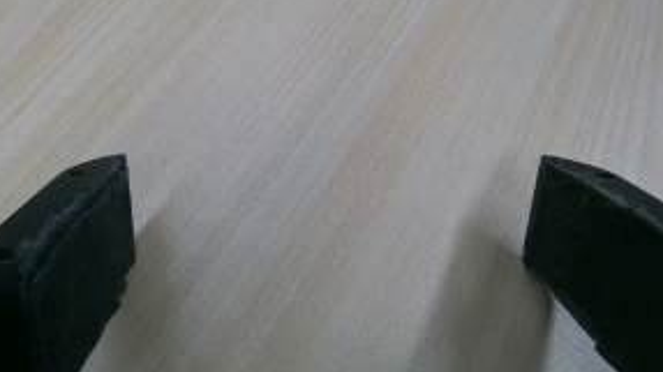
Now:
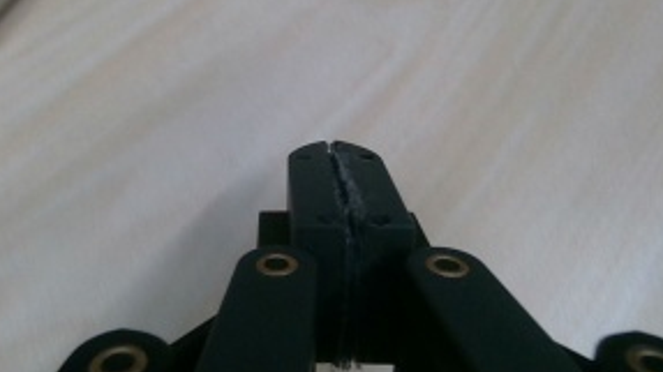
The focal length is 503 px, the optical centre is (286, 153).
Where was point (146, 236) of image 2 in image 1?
out of view
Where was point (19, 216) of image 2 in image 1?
out of view
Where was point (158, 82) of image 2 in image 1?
out of view
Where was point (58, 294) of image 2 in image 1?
out of view
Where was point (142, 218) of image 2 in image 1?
out of view
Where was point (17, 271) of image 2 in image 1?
out of view
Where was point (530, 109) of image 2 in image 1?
out of view
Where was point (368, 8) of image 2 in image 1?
out of view
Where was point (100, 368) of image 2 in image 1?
on the gripper
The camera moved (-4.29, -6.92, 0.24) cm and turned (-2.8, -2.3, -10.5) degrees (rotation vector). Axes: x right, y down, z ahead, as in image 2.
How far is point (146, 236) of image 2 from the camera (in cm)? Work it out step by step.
In image 1: out of view, so can't triangulate
Depth by eye ≈ 12.8 cm
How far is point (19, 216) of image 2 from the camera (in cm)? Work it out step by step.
In image 1: out of view, so can't triangulate
Depth by eye ≈ 12.9 cm
